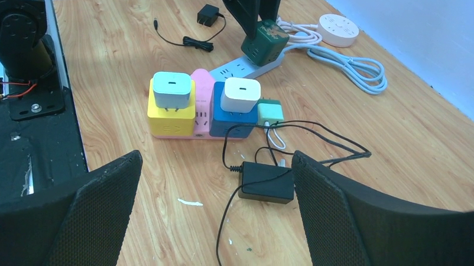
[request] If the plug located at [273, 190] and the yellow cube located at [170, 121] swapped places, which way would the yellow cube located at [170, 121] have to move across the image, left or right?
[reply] right
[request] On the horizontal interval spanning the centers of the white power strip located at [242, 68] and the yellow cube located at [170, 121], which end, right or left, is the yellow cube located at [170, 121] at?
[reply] left
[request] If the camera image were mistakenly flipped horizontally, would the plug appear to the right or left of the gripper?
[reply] left
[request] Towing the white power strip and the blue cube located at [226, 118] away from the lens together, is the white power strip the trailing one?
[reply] no
